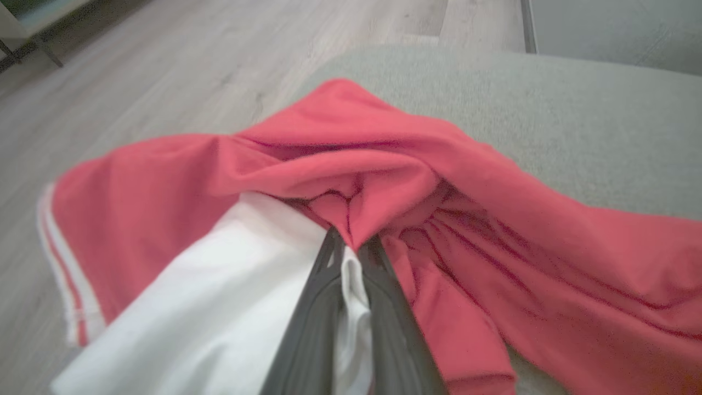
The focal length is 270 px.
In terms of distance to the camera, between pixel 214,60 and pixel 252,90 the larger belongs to pixel 214,60.
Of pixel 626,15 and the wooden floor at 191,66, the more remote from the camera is the wooden floor at 191,66.
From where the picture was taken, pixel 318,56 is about 97.5 cm away.
